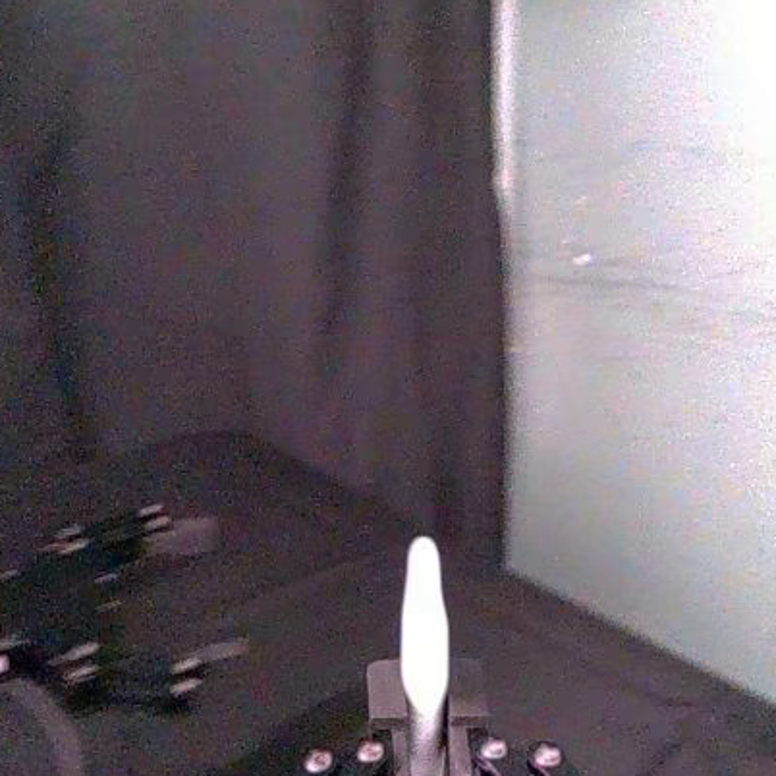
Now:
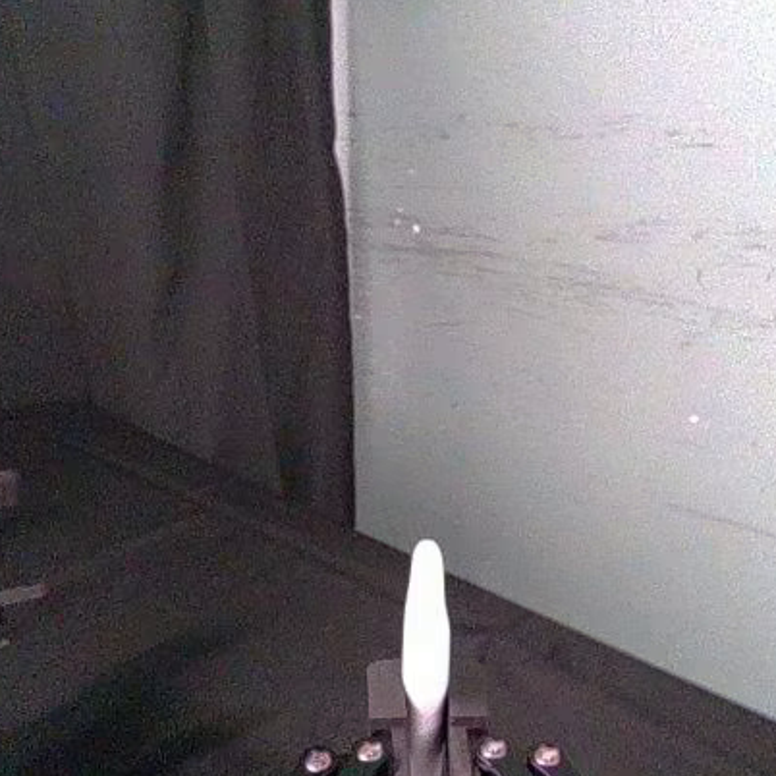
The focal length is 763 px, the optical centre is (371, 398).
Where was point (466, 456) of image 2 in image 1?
[631, 497]
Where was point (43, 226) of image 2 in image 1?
[214, 261]
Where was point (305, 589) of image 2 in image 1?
[478, 645]
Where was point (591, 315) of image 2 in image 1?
out of view
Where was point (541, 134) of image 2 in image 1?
[728, 160]
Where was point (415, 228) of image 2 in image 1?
[583, 259]
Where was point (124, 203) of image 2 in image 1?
[290, 237]
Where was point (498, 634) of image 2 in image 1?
[692, 712]
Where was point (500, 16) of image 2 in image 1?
[684, 36]
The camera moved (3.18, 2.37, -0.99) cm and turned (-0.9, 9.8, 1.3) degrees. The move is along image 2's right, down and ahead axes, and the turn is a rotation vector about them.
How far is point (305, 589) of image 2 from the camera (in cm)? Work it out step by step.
Match in image 1: (478, 645)
Lens distortion: small
With the camera's turn undone = (478, 645) rotated by (0.9, -9.8, -1.3) degrees = (352, 628)
Shift in x = 352 − 305 = 47 px
Pixels from centre = 352 − 371 = -19 px
Depth = (focal length × move right − pixels from centre × move ahead) ÷ shift = (763 × 3.18 − (-19) × (-0.99)) ÷ 47 = (2426.34 − 18.81) ÷ 47 = 2407.53 ÷ 47 = 51.2 cm
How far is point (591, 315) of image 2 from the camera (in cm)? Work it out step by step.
Match in image 1: out of view, so can't triangulate
Depth ≈ 72.9 cm
